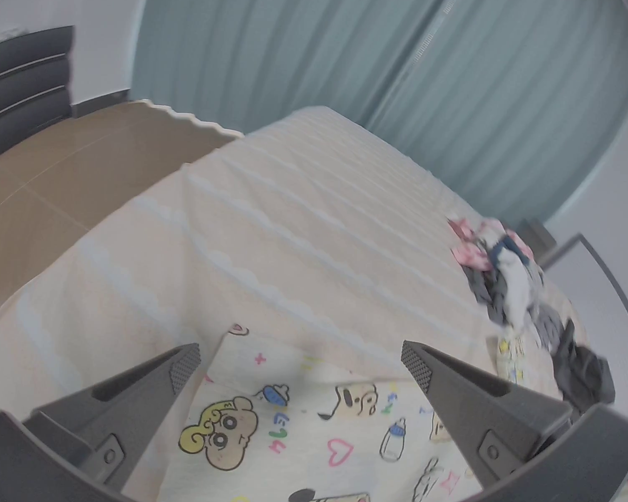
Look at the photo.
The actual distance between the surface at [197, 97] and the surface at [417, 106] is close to 1.35 metres.
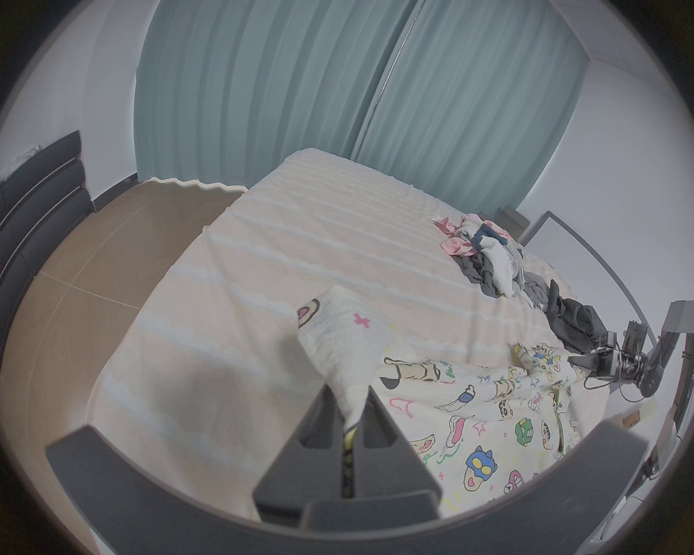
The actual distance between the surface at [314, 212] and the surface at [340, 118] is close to 1.00 metres.
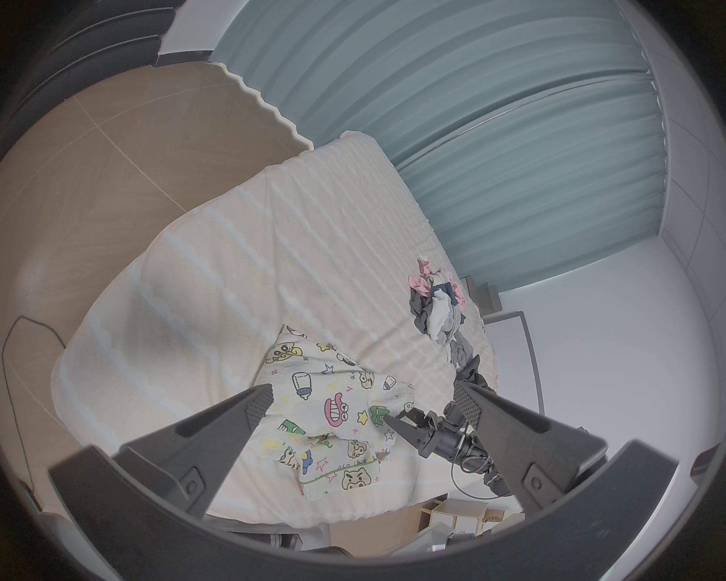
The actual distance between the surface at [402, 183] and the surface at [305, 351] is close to 1.15 metres.
